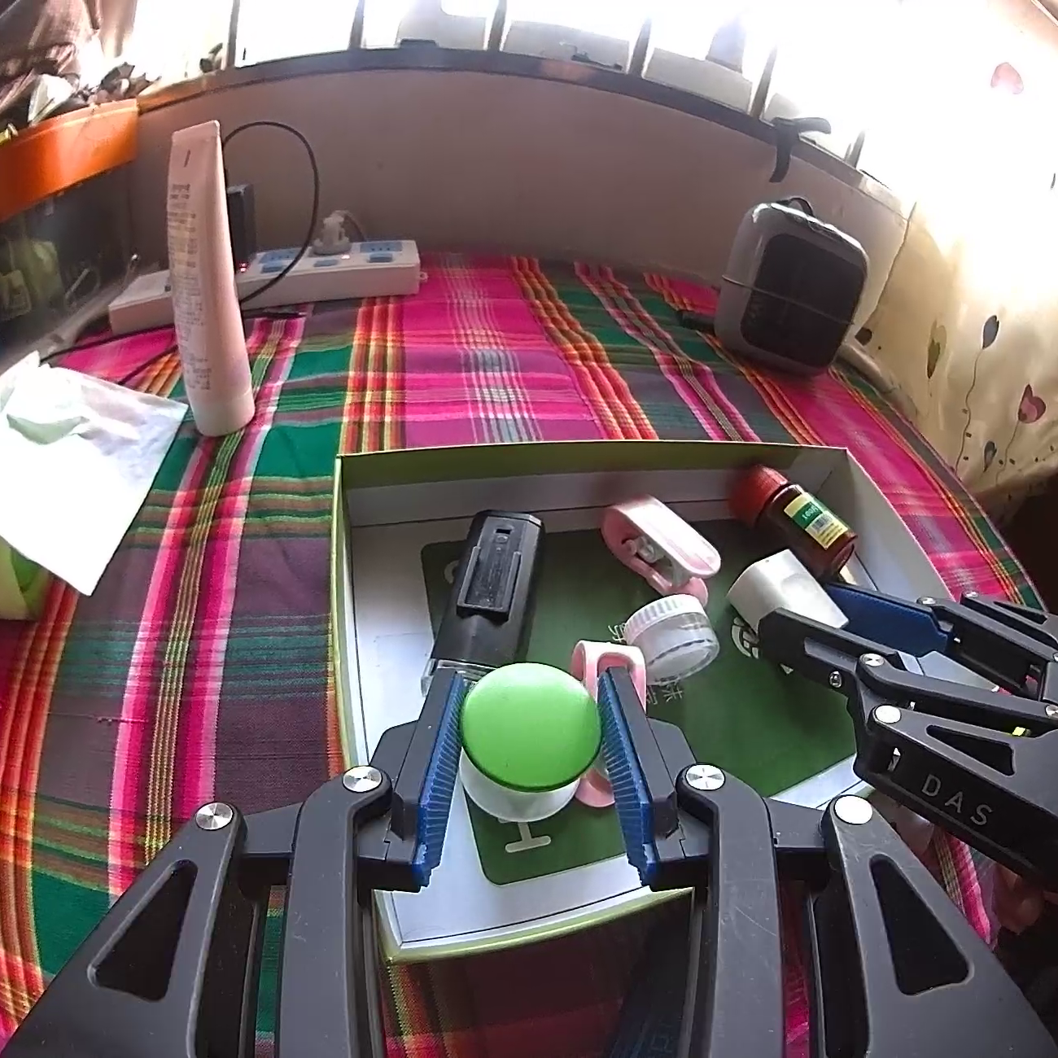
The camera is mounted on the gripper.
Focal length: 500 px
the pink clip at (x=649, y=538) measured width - 1.0 in
